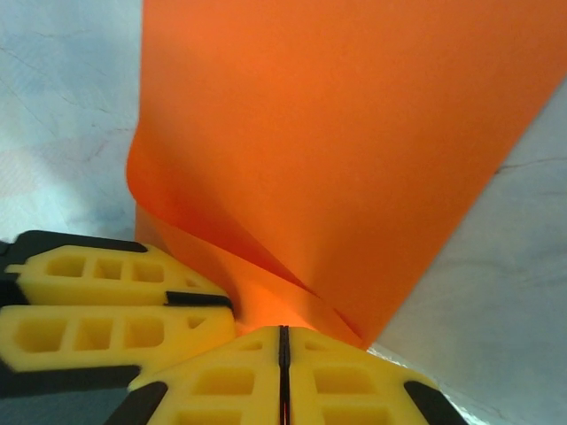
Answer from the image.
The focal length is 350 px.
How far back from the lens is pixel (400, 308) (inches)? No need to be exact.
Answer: Seen from the camera, pixel (400, 308) lies at a depth of 3 in.
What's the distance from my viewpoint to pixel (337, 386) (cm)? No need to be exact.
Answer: Along the camera's viewing axis, pixel (337, 386) is 7 cm out.
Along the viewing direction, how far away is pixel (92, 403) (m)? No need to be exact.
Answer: The camera sees pixel (92, 403) at a depth of 0.08 m.
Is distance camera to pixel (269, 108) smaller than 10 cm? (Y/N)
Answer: Y.
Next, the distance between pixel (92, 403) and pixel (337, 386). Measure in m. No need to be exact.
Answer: A straight line from pixel (92, 403) to pixel (337, 386) would be 0.06 m long.
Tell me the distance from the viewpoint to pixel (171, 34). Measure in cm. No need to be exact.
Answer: The estimated depth of pixel (171, 34) from the camera is 9 cm.
